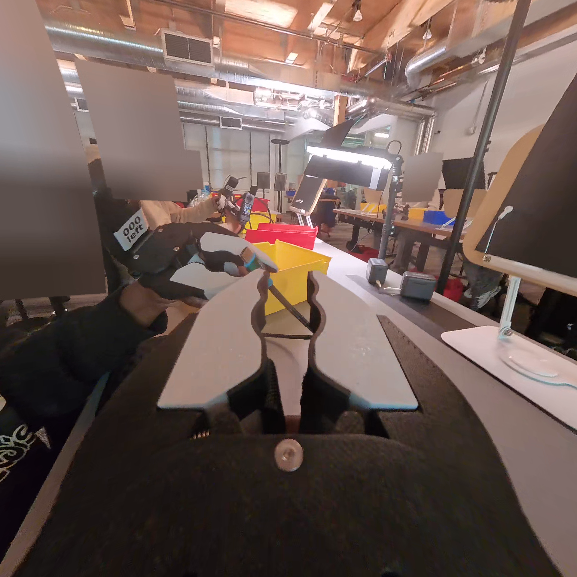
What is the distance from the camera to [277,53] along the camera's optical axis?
14.120 ft

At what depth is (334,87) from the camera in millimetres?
4338

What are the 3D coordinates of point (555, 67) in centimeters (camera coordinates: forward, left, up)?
(331.2, -365.7, 302.4)

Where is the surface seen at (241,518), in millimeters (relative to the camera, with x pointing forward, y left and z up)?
(42, 8, -40)

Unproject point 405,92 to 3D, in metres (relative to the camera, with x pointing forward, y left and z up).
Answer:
(4.463, -2.163, 3.620)

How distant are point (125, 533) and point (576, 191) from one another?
0.544m

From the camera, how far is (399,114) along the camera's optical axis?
4.815 metres

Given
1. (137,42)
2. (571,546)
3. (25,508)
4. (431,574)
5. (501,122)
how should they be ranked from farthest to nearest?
1. (501,122)
2. (137,42)
3. (25,508)
4. (571,546)
5. (431,574)

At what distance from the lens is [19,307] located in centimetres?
165.4

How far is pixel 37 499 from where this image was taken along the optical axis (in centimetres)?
20.9

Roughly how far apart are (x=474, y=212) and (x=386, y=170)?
138.0 centimetres

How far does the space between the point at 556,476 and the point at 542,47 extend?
5.610 m

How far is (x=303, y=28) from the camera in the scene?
3.515 meters

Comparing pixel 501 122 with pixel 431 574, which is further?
pixel 501 122

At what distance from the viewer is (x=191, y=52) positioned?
3488 mm

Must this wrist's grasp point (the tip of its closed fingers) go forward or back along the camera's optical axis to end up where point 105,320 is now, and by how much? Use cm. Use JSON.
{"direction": "forward", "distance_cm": 15.1}

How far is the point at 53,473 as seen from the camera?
22.7 cm

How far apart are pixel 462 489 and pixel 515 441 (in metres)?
0.356

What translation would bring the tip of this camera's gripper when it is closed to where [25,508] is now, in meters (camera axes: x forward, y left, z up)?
(0.099, 0.265, -0.230)

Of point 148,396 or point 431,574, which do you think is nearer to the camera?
point 431,574

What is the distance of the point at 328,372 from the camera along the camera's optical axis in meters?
0.072

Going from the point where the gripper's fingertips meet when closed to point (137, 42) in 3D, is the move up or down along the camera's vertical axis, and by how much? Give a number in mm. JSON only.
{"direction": "up", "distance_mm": 3396}

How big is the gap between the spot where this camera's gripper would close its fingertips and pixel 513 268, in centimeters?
42.3

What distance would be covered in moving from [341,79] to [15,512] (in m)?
5.809

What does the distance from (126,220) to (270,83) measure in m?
5.156

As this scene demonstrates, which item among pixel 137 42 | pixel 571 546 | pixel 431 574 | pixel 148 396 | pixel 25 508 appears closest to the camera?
pixel 431 574

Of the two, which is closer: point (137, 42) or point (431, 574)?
point (431, 574)
